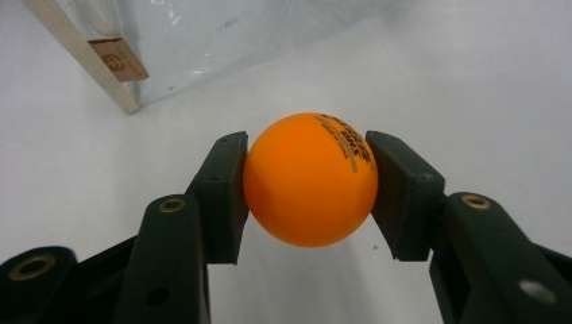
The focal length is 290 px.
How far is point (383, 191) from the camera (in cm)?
9.1
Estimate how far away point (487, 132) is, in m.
0.165
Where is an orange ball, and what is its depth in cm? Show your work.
Position in the image: (310, 178)
Endpoints: (310, 114), (310, 246)
Size in pixels = 246 - 114 = 132 px
Actual size ~ 4.1 cm
Depth = focal length * actual size / size in pixels = 290 * 4.1 / 132 = 9.0 cm
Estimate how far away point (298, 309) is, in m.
0.153
